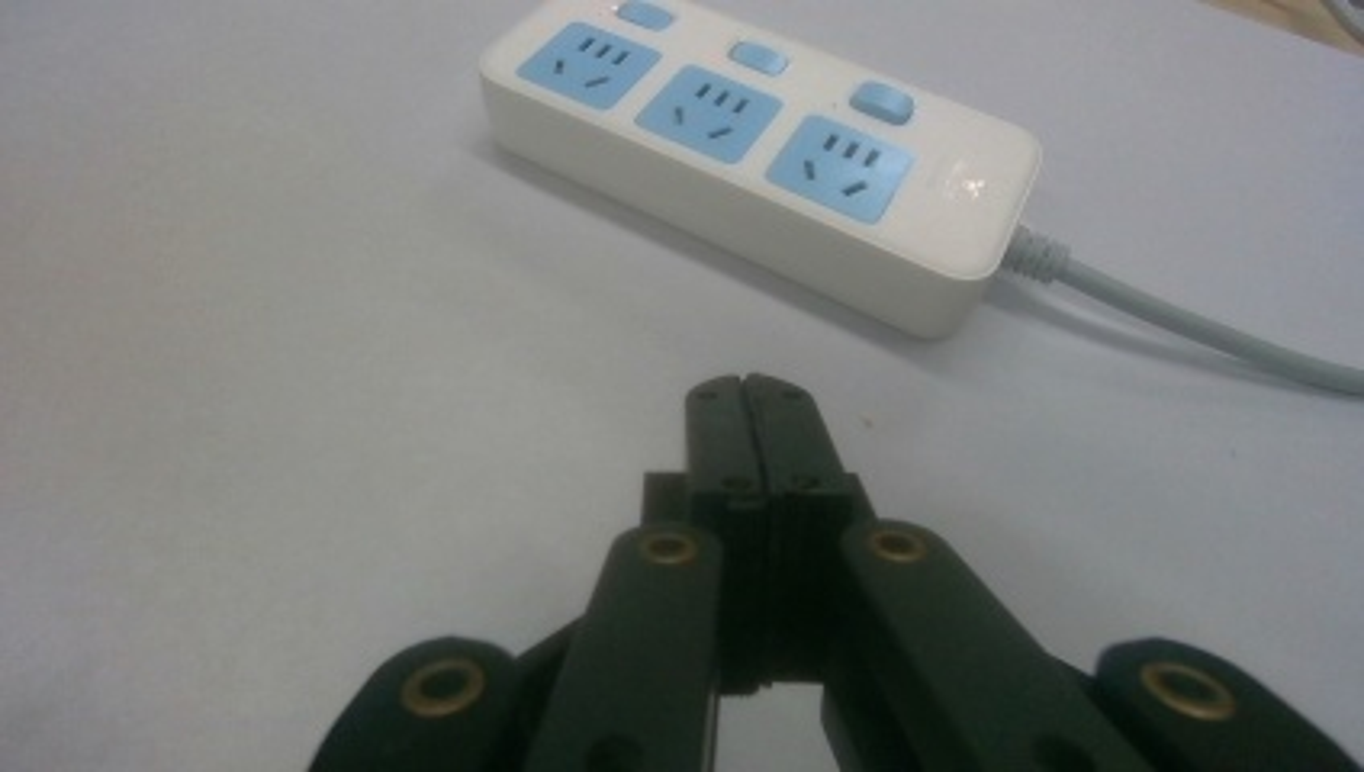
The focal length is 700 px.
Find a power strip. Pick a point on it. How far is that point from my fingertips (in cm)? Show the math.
Where the fingertips would meet: pixel (736, 426), depth ≈ 11.2 cm
Power strip: pixel (799, 156), depth ≈ 19.9 cm
Forward = object depth - fingertip depth = 19.9 - 11.2 = 8.7 cm
Right of the fingertips ≈ 2.5 cm
Down from the fingertips ≈ -7.2 cm
Straight-line distance = sqrt(forward^2 + right^2 + down^2) = sqrt(8.7^2 + 2.5^2 + (-7.2)^2) = 11.6 cm
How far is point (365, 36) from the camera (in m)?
0.262
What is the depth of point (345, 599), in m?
0.159
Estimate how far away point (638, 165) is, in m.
0.206
